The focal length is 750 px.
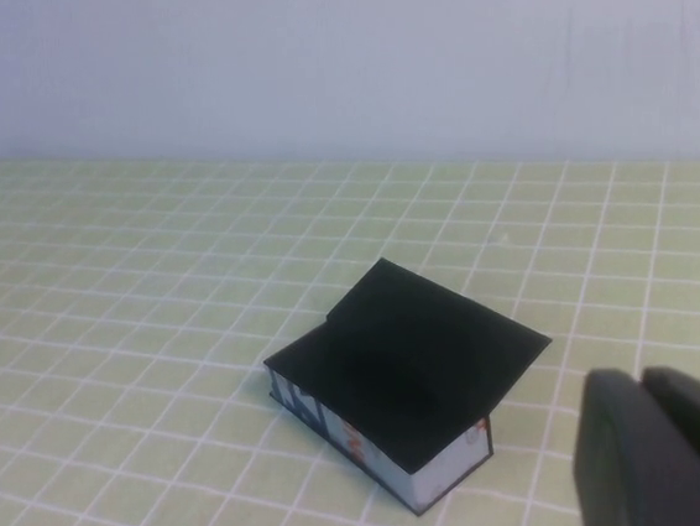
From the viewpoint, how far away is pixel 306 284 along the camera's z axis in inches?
27.06

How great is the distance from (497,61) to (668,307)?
328 mm

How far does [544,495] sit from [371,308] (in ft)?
0.60

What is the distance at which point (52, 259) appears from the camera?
0.83 meters

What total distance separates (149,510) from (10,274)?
42.7 centimetres

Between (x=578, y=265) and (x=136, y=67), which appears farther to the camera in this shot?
(x=136, y=67)

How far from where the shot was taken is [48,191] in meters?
1.00

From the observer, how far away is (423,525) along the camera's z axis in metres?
0.45

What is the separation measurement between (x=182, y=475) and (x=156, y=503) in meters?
0.03

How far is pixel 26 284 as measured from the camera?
0.80 meters

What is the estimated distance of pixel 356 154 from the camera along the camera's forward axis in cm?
91.0

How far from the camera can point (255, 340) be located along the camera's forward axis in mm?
630

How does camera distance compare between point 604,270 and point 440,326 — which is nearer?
point 440,326

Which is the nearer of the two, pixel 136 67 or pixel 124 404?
pixel 124 404

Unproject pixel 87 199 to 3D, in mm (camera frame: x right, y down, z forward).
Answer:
(-331, -79, 956)

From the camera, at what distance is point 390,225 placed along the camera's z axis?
29.60 inches

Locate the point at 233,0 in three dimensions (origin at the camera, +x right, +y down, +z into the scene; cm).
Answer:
(-12.9, -28.9, 84.6)
